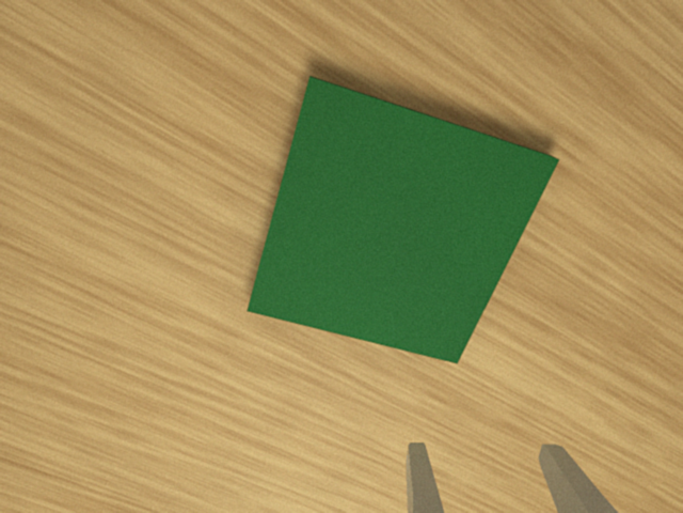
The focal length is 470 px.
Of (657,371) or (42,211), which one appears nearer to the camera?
(42,211)

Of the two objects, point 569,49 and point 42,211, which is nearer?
point 569,49

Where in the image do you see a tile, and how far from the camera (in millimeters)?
(393,222), 204 millimeters

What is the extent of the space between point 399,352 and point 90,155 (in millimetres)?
168

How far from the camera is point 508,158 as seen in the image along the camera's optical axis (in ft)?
0.64

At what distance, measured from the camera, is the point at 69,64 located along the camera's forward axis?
18.2 centimetres

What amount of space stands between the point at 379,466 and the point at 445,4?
237 mm

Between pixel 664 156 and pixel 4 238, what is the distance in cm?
29.2

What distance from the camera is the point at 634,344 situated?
0.24 meters

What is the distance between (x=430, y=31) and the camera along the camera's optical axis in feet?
0.59

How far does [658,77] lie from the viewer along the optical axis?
19.0 centimetres

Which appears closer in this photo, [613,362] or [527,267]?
[527,267]

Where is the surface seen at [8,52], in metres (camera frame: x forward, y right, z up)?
(0.180, -0.127, 0.078)

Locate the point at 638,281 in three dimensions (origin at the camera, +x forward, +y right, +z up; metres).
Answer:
(0.228, 0.144, -0.012)

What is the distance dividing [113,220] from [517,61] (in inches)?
7.16

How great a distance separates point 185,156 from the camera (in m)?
0.20

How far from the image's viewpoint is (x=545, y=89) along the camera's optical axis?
19.1 centimetres

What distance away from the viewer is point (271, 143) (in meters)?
0.20
